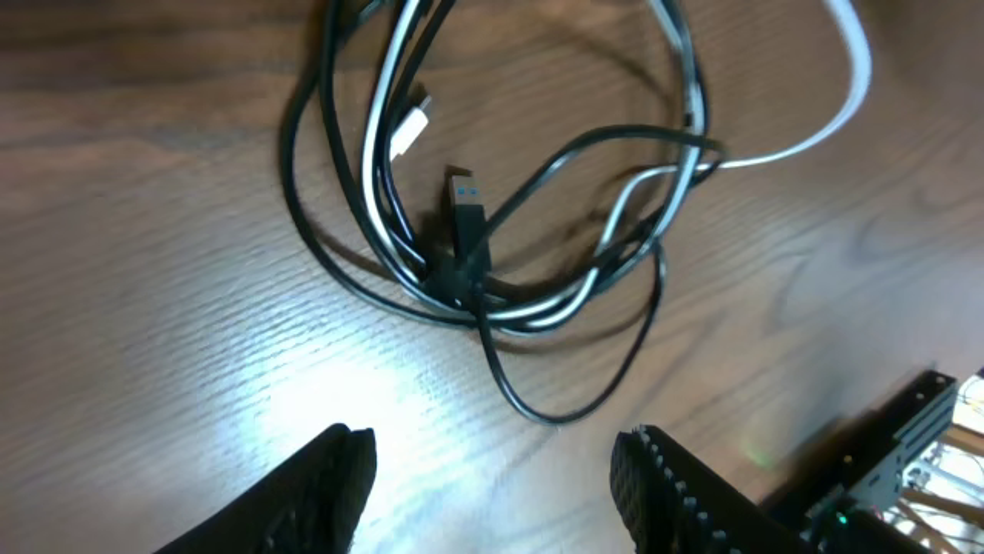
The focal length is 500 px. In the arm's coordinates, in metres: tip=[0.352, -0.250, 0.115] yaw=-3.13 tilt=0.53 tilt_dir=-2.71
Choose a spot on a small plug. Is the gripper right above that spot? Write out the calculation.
Small plug: at (466, 193)
Where the gripper would land: (349, 295)
Gap right in the image ≈ 0.048 m
Gap up in the image ≈ 0.039 m
Image right, in the arm's axes = (cos(yaw), sin(yaw)) = (cos(-3.13), sin(-3.13)) = (-1.000, -0.012)
Image up, in the arm's axes = (-sin(yaw), cos(yaw)) = (0.012, -1.000)
Move = gap right × image right + gap up × image up = 0.048 × (-1.000, -0.012) + 0.039 × (0.012, -1.000) = (-0.048, -0.040) m
Goal = tip + move = (0.352, -0.250) + (-0.048, -0.040) = (0.304, -0.290) m
Length of the move = √((-0.048)² + (-0.040)²) = 0.062 m
Lined up (within 0.02 m)? 0.062 ≥ 0.02, so no
